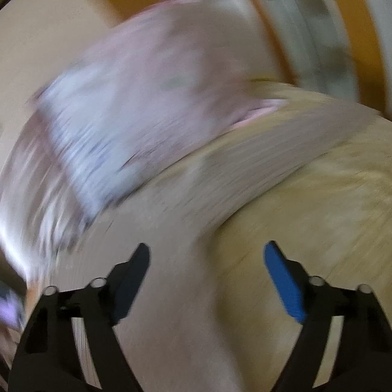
- Tell me which of the sweater at pixel [177, 286] and the spot at pixel [234, 329] sits nearer to the lens.
- The spot at pixel [234, 329]
- Tell me which of the spot at pixel [201, 225] and the spot at pixel [299, 257] sits nearer to the lens.
- The spot at pixel [299, 257]
- Tell me which of the spot at pixel [279, 112] and the spot at pixel [340, 323] sits nearer to the lens.
- The spot at pixel [340, 323]
- Give the depth of the spot at pixel [140, 233] relative to the camera.
- ~28.0 centimetres
- Range to the spot at pixel [231, 161]?
- ~28.3 centimetres
- How far are the sweater at pixel [177, 286] and the spot at pixel [340, 323] from each other?
- ~17.1 centimetres
